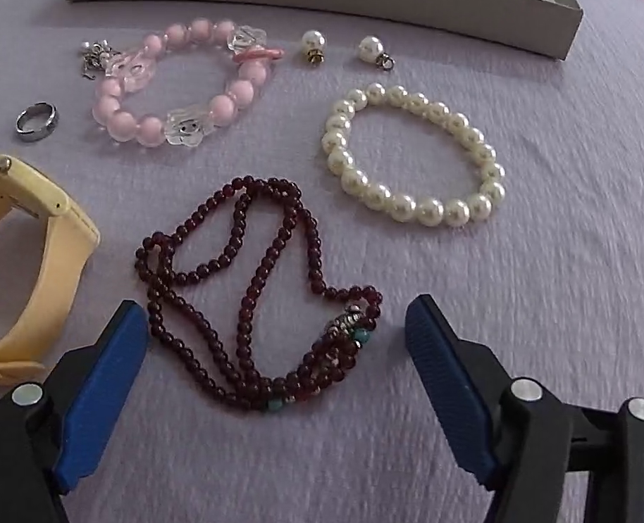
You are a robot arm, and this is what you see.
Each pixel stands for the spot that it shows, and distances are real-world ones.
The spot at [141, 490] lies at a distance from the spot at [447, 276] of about 11.0 cm.
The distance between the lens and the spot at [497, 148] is 16.6 cm.
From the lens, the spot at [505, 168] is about 16.0 cm away.
